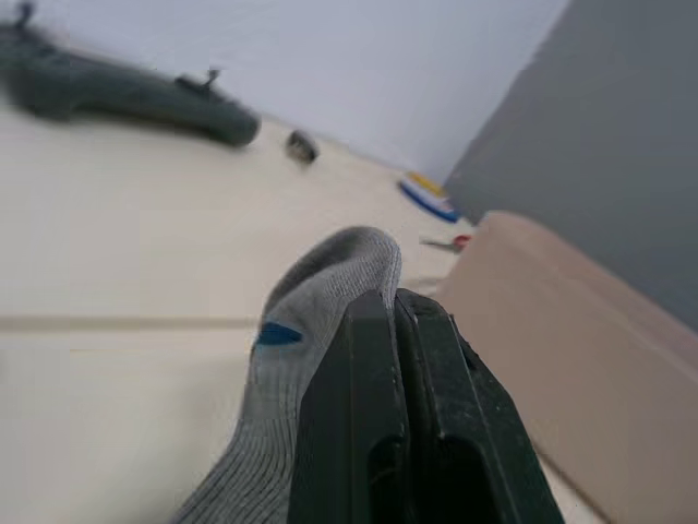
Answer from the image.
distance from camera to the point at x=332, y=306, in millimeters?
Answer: That's 115 millimeters.
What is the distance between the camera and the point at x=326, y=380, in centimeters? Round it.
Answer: The point at x=326, y=380 sits about 7 centimeters away.
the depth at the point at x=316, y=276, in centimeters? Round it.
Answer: 13 centimeters.
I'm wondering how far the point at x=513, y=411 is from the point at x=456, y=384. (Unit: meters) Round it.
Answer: That's roughly 0.01 meters.
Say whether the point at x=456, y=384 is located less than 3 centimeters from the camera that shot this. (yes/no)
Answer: No
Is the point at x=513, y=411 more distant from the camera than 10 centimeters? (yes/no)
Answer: No
